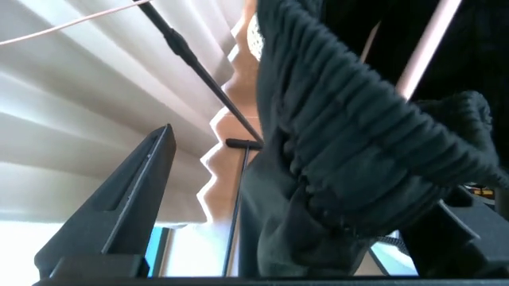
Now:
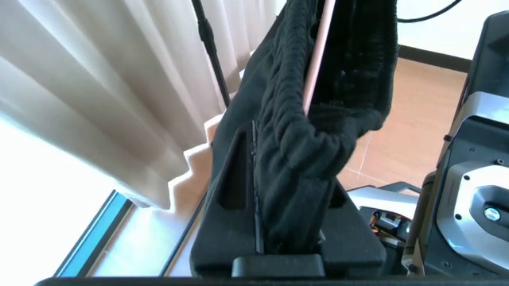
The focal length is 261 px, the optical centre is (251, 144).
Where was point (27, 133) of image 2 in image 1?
[31, 225]
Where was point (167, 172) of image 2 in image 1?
[191, 186]
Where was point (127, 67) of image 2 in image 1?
[108, 109]
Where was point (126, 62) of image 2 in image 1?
[105, 104]
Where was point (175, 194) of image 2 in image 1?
[207, 204]
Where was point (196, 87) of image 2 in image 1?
[189, 96]
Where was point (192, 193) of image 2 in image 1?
[224, 198]
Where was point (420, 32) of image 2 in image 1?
out of view
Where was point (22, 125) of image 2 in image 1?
[22, 221]
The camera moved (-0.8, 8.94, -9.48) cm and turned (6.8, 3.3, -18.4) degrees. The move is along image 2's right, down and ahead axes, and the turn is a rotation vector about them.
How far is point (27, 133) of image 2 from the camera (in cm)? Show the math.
In image 1: (31, 225)
Lens distortion: small
Corrected for the turn = (31, 225) rotated by (-6.8, -3.3, 18.4) degrees = (-24, 181)
Shift in x = -24 - 27 = -51 px
Pixels from centre = -24 - 251 = -275 px
Depth = (focal length · move right - pixels from centre · move ahead) / shift = (261 · (-0.8) - (-275) · (-9.48)) / (-51) = (-208.8 - 2607) / (-51) = -2815.8 / (-51) = 55.2 cm
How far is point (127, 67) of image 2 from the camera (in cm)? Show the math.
In image 1: (108, 109)
Lens distortion: small
Corrected for the turn = (108, 109) rotated by (-6.8, -3.3, 18.4) degrees = (105, 93)
Shift in y = 93 - 67 = 26 px
Pixels from centre = 93 - 144 = -51 px
Depth = (focal length · move down - pixels from centre · move ahead) / shift = (261 · 8.94 - (-51) · (-9.48)) / 26 = (2333.34 - 483.48) / 26 = 1849.86 / 26 = 71.1 cm
